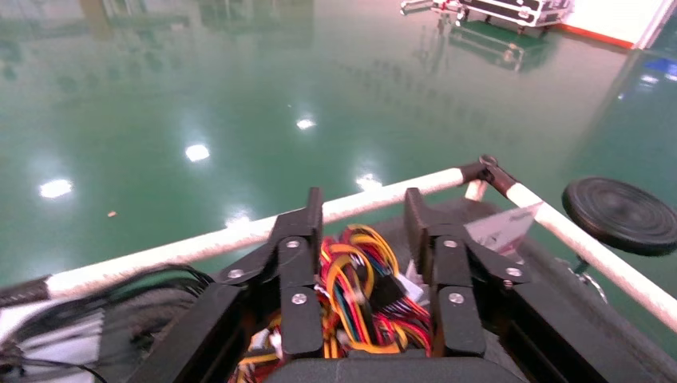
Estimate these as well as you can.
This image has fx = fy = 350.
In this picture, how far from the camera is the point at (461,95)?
2.92 metres
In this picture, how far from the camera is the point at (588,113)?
2.88 metres
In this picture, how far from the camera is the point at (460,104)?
2.79 metres
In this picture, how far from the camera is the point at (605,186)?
1.09 metres
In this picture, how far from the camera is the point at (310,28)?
3.90 metres
